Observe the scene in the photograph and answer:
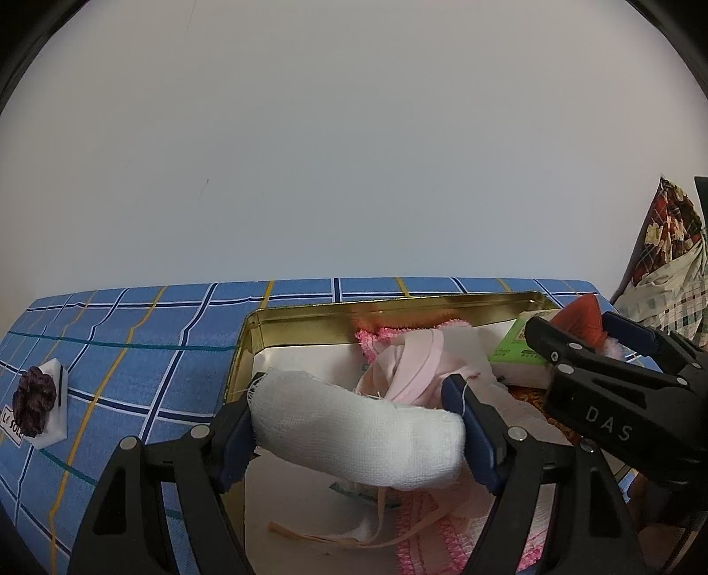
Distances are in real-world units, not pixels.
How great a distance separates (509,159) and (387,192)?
0.555 feet

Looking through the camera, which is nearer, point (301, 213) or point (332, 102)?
point (332, 102)

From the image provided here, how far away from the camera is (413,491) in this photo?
9.9 cm

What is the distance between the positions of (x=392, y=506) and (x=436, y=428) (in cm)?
5.8

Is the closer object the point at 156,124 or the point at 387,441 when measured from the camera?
the point at 387,441

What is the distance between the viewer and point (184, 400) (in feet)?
0.585

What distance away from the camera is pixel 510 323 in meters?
0.249

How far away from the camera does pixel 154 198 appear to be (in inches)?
9.82

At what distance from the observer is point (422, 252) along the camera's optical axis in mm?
336

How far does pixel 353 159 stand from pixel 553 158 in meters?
0.281

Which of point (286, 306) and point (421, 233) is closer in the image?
point (286, 306)

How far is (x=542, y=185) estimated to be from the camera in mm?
288

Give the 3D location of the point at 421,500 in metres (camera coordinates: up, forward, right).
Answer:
(-0.087, 0.095, 0.029)

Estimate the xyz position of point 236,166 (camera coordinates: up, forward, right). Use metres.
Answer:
(0.151, 0.251, -0.132)

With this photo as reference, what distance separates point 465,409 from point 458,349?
0.109 meters

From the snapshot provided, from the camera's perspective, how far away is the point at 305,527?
106mm

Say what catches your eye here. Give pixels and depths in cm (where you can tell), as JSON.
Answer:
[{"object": "open gold tin", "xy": [398, 305], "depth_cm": 23.2}, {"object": "crumpled pale pink cloth", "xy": [412, 372]}, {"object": "loose pink ribbon", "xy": [310, 538]}, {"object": "white card", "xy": [56, 420]}, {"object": "blue checked cloth", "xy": [133, 345], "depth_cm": 21.8}]

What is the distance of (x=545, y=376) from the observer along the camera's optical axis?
13.7cm
